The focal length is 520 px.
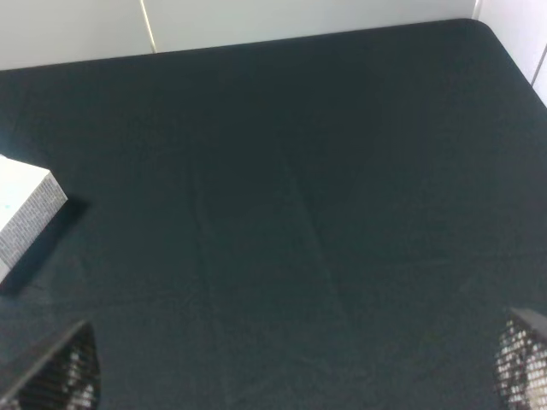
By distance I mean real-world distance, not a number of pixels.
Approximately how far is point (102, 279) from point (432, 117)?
0.376 metres

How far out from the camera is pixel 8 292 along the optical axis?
17.08 inches

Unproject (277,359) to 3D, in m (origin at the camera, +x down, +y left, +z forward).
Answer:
(0.114, -0.001, 0.387)

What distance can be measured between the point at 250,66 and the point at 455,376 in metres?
0.435

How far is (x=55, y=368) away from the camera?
3.60 inches

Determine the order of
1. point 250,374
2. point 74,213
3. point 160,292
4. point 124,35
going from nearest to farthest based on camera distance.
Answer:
point 250,374 < point 160,292 < point 74,213 < point 124,35

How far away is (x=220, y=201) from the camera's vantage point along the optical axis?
496 mm

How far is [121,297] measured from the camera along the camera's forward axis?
1.400 feet

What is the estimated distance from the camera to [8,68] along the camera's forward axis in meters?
0.661

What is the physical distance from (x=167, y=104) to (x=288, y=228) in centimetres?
23.3

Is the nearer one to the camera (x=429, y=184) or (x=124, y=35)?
(x=429, y=184)

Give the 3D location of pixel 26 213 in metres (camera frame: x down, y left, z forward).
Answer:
(0.006, 0.213, 0.452)

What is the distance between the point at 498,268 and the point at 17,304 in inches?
15.52

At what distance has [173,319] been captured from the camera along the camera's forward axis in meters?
0.411

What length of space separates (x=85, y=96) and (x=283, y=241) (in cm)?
32.0

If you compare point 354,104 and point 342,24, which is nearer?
point 354,104

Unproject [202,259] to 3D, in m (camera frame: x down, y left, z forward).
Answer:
(0.046, 0.063, 0.451)

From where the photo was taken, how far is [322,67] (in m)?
0.644

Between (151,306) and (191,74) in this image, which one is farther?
(191,74)

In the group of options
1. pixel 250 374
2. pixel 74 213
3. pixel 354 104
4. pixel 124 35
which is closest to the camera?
pixel 250 374

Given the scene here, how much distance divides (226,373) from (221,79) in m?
0.376

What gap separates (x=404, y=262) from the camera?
44.1 cm

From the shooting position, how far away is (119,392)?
37.4cm
